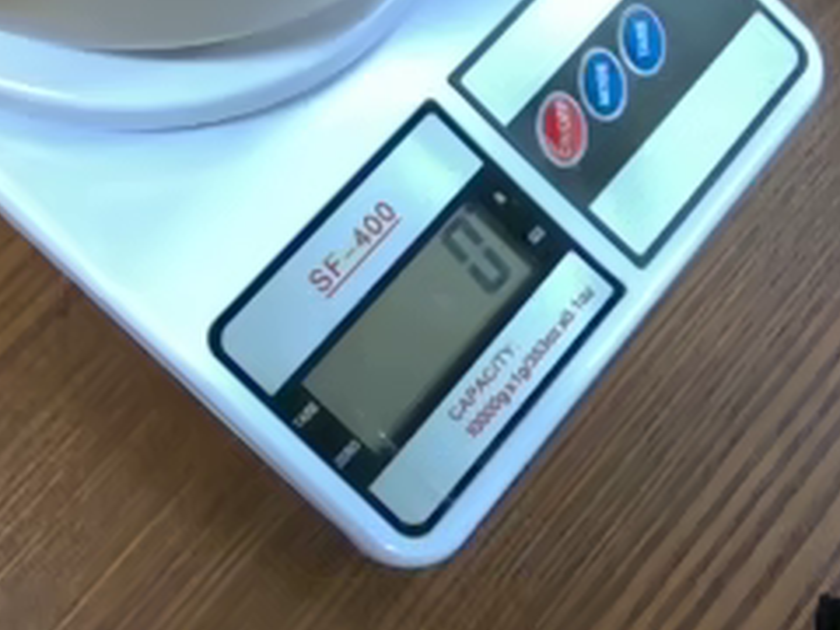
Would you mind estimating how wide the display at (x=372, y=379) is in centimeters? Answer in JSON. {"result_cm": 2.0}
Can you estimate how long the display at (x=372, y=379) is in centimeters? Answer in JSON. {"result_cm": 5.0}
